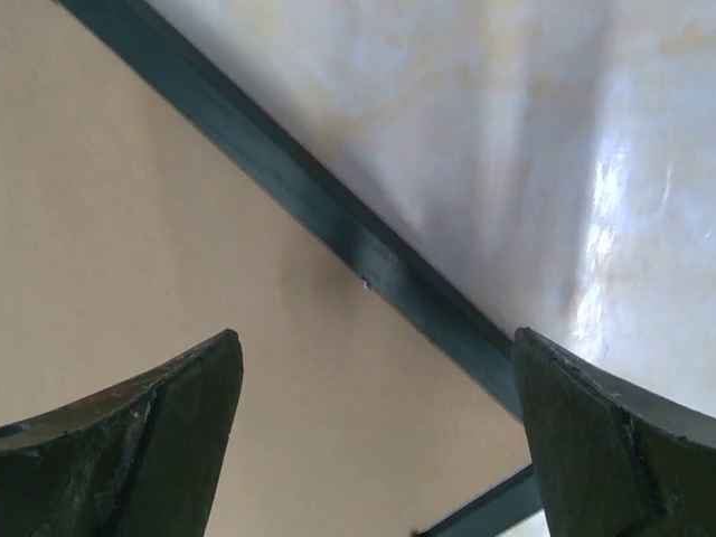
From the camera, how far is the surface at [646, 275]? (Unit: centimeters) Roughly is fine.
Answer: Approx. 15cm
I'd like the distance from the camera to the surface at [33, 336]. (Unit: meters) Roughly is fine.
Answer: Approx. 0.23m
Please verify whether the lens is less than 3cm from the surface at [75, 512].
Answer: No
